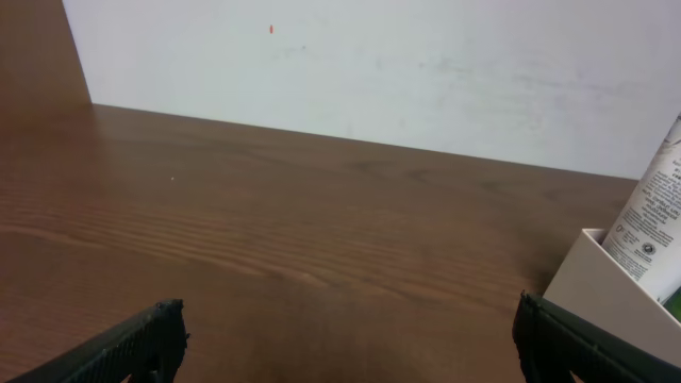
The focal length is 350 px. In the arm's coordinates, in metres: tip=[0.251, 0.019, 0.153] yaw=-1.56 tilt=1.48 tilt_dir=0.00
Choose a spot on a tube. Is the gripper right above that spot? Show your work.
Tube: at (658, 217)
Spot straight below the gripper: below the picture
Offset right in the picture ≈ 0.215 m
Offset up in the picture ≈ 0.123 m
Picture right, in the arm's axes = (cos(yaw), sin(yaw)) = (cos(-1.56), sin(-1.56)) = (0.011, -1.000)
Picture up, in the arm's axes = (-sin(yaw), cos(yaw)) = (1.000, 0.011)
Move = offset right × picture right + offset up × picture up = 0.215 × (0.011, -1.000) + 0.123 × (1.000, 0.011) = (0.125, -0.214) m
Target = tip + move = (0.251, 0.019) + (0.125, -0.214) = (0.376, -0.195) m
Length of the move = √(0.125² + (-0.214)²) = 0.248 m
Lined up (within 0.02 m)? 0.248 ≥ 0.02, so no
